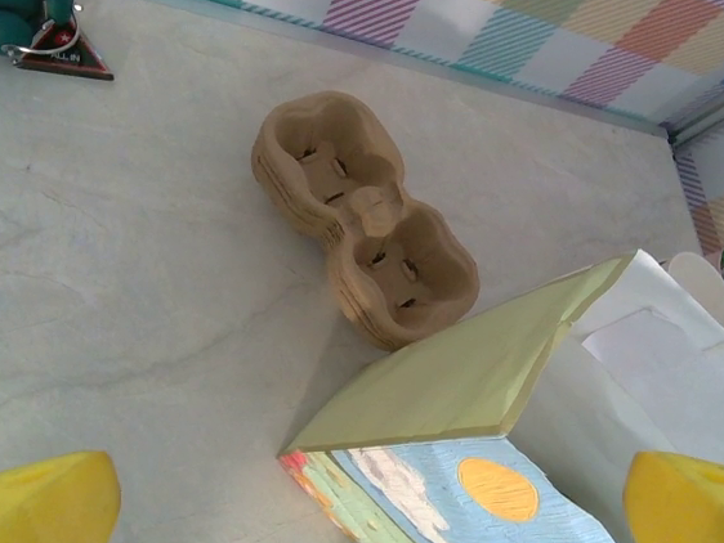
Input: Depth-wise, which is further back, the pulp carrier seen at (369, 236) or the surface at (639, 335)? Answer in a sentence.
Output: Depth comparison of the pulp carrier seen at (369, 236) and the surface at (639, 335): the farther is the pulp carrier seen at (369, 236).
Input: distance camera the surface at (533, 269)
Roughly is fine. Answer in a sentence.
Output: Relative to the camera, the surface at (533, 269) sits at a depth of 55 cm.
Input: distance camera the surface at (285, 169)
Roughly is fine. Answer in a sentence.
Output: Relative to the camera, the surface at (285, 169) sits at a depth of 37 cm.
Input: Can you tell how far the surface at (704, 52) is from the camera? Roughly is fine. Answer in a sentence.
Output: Measured from the camera, the surface at (704, 52) is 66 cm away.
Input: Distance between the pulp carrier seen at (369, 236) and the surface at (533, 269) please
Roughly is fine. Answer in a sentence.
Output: The 3D distance between the pulp carrier seen at (369, 236) and the surface at (533, 269) comes to 25 cm.
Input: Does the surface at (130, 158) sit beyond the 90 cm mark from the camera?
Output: no
